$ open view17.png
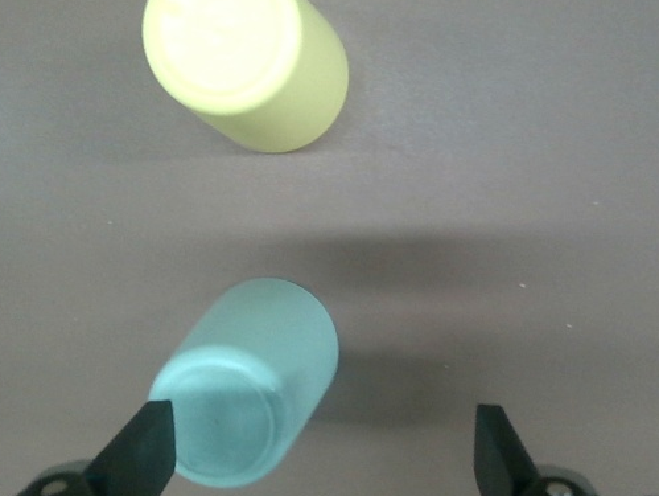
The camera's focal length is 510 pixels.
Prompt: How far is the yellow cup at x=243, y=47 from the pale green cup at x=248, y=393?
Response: From the yellow cup at x=243, y=47 to the pale green cup at x=248, y=393 it is 0.121 m.

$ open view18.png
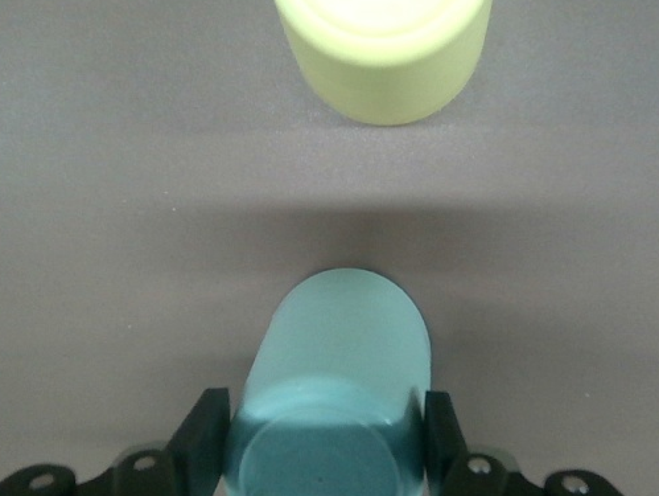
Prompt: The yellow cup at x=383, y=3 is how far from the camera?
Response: The camera is separated from the yellow cup at x=383, y=3 by 0.118 m.

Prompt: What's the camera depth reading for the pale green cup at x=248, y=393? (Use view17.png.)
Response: The distance between the lens and the pale green cup at x=248, y=393 is 0.188 m.

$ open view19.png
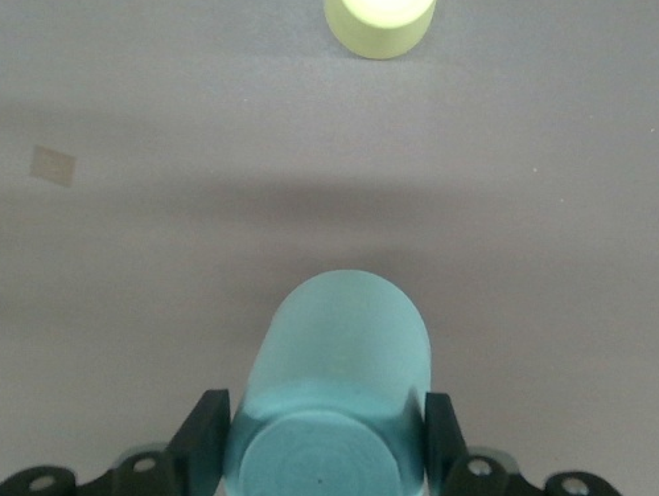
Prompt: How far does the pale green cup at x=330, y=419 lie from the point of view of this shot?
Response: Seen from the camera, the pale green cup at x=330, y=419 lies at a depth of 0.133 m.

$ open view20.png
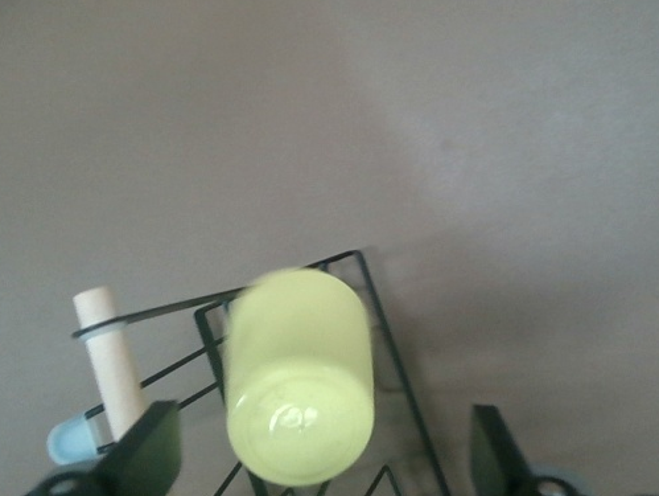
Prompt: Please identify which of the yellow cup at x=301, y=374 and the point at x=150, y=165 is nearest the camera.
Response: Of the yellow cup at x=301, y=374 and the point at x=150, y=165, nearest the camera position is the yellow cup at x=301, y=374.

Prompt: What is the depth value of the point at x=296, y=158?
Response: The z-distance from the camera to the point at x=296, y=158 is 0.358 m.

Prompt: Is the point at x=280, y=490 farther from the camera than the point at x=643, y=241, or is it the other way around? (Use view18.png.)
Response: Comparing how far the point at x=280, y=490 and the point at x=643, y=241 are from the camera, the farther is the point at x=643, y=241.

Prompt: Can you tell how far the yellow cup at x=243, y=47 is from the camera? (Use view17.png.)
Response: The scene depth at the yellow cup at x=243, y=47 is 0.174 m.

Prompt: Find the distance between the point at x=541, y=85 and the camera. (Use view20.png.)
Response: The camera sees the point at x=541, y=85 at a depth of 0.305 m.

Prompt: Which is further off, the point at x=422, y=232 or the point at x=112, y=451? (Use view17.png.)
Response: Of the point at x=422, y=232 and the point at x=112, y=451, the one with the larger depth is the point at x=422, y=232.

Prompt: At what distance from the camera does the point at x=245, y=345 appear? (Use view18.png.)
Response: Looking through the camera, the point at x=245, y=345 is about 0.225 m away.

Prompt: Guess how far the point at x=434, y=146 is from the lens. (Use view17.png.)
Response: The point at x=434, y=146 is at a depth of 0.250 m.

